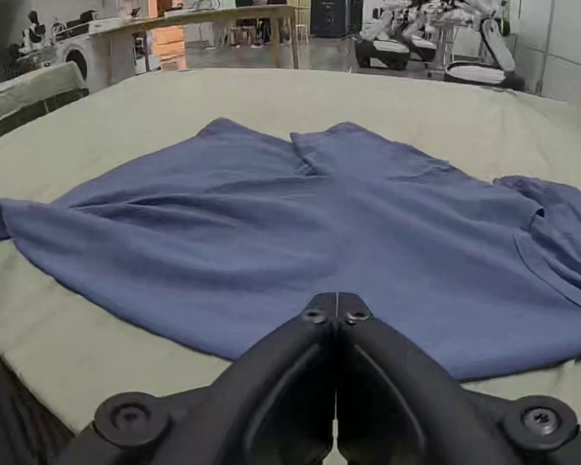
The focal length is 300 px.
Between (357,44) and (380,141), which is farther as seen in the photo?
(357,44)

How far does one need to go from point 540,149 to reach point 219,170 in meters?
0.556

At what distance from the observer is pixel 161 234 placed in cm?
27.6

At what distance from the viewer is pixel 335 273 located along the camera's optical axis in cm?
24.4

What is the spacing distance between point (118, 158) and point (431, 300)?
0.489m

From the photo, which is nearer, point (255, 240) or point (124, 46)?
point (255, 240)

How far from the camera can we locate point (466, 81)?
6.087 feet

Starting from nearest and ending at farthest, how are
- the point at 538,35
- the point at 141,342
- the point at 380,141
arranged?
the point at 141,342, the point at 380,141, the point at 538,35

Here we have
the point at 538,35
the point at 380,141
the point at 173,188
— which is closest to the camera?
the point at 173,188

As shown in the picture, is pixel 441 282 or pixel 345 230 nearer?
pixel 441 282

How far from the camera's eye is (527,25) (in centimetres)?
210.7

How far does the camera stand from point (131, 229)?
0.899 ft

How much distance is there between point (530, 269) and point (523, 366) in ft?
0.328

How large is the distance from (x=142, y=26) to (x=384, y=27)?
2.840 metres

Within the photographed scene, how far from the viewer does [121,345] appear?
8.10 inches

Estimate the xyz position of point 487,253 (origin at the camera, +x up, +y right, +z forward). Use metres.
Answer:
(-0.027, 0.174, 0.230)

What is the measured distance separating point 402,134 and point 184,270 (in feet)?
1.342

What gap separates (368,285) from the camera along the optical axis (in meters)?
0.232

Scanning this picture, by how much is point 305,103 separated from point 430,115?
0.282m

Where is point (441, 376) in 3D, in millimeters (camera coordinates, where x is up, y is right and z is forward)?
(-40, 37, 67)

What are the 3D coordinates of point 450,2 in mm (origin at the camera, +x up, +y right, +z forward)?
(1980, 1367, 1799)

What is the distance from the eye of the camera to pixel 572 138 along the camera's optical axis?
0.444m

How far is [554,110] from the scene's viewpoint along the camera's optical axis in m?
0.619
